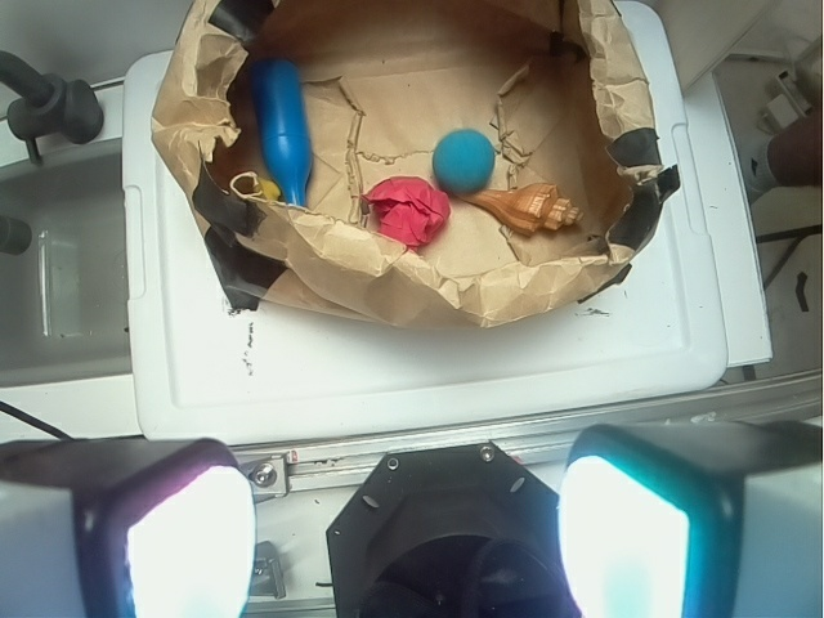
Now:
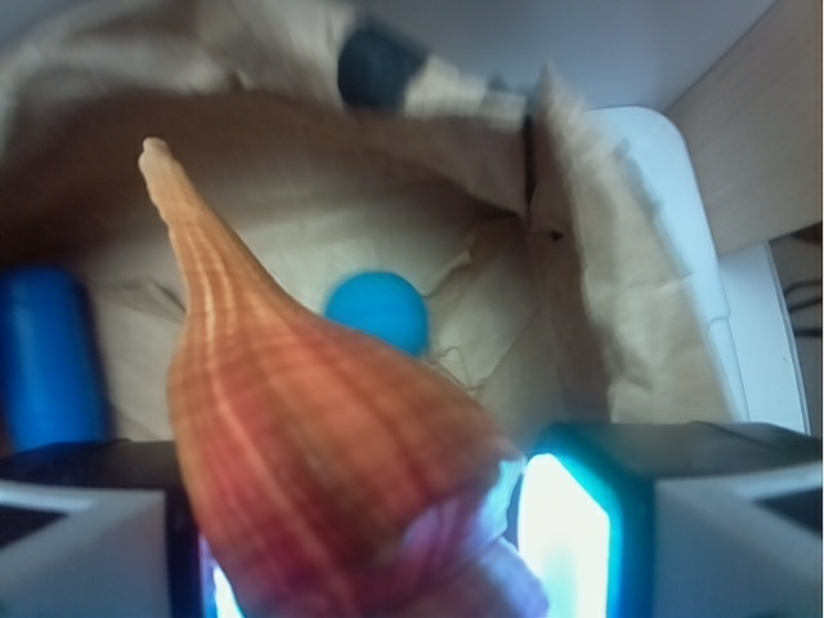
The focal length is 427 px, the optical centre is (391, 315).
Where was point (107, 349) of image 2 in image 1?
[308, 122]
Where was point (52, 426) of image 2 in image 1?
[288, 146]
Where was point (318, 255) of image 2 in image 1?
[436, 75]
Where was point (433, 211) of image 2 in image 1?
[506, 53]
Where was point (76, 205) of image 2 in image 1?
[302, 32]
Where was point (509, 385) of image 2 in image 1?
[546, 155]
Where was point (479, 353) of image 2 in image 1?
[530, 135]
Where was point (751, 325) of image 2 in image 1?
[705, 138]
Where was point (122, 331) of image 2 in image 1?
[318, 113]
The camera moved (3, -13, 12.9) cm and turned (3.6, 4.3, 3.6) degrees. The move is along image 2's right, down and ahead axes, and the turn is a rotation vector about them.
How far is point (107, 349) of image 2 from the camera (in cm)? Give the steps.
Match in image 1: (308, 122)
Lens distortion: too large to triangulate
Depth ≈ 17.5 cm
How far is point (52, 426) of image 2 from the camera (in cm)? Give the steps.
Match in image 1: (288, 146)
Lens distortion: too large to triangulate
Depth ≈ 14.7 cm
